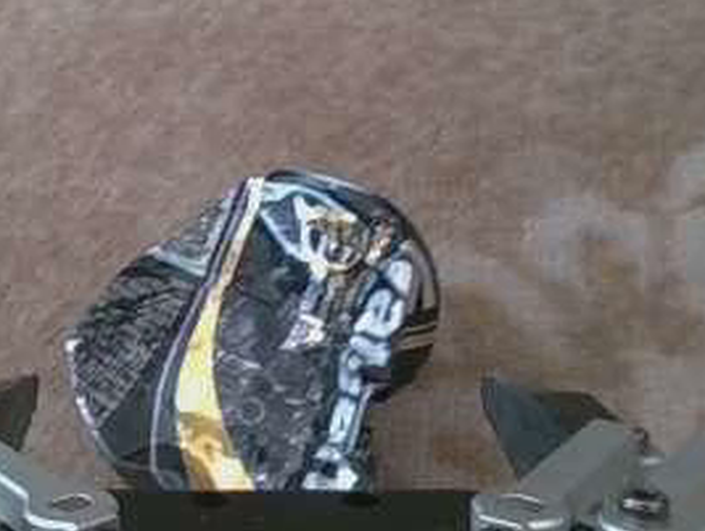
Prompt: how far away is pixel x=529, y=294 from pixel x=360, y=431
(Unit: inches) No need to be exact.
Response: Somewhere around 3 in.

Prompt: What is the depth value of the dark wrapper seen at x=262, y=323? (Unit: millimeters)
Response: I'd say 260 mm.

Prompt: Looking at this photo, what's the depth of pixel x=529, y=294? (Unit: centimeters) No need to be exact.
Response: Maybe 30 cm.

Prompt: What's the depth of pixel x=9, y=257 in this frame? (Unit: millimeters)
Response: 339 mm.

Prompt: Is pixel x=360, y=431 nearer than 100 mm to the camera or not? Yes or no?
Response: no

